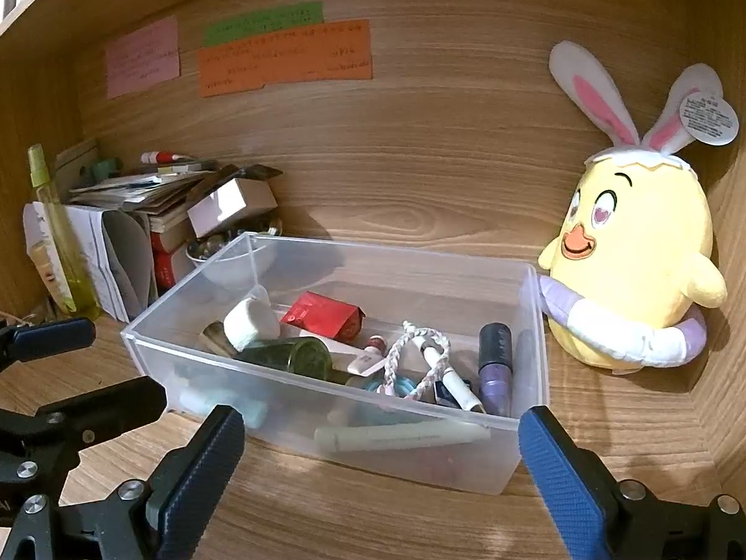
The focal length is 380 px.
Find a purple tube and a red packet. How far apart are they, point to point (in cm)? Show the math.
Purple tube: pixel (496, 337), depth ~ 27.8 cm
Red packet: pixel (336, 320), depth ~ 30.2 cm
Gap across the image ~ 12.4 cm
Depth gap = 30.2 - 27.8 = 2.4 cm
Total distance = sqrt(gap across the image**2 + depth gap**2) = sqrt(12.4**2 + 2.4**2) = 12.6 cm
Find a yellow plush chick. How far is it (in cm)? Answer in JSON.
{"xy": [630, 265], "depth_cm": 21.0}
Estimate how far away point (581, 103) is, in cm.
26.1
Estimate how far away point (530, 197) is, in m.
0.348
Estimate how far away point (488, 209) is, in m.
0.368
